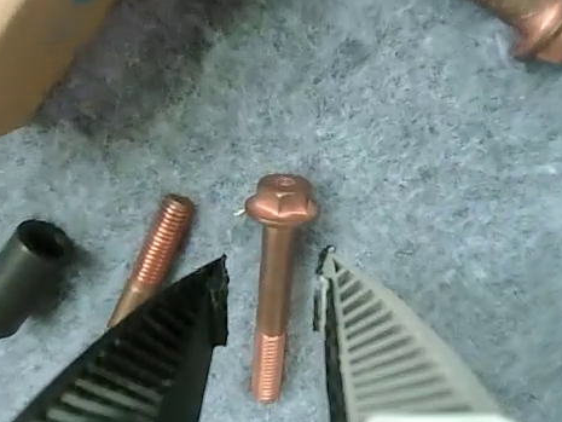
[request] From the camera's point of view, is the spot at pixel (201, 284) or the black sleeve seen at (18, 278) farther away?
[reply] the black sleeve seen at (18, 278)
[request] I'd like the distance from the camera to the copper bolt seen at (273, 278).
[reply] 15.7 cm
[request] what is distance between the copper bolt seen at (273, 278) and the black sleeve seen at (18, 278)
[reply] 7.3 cm
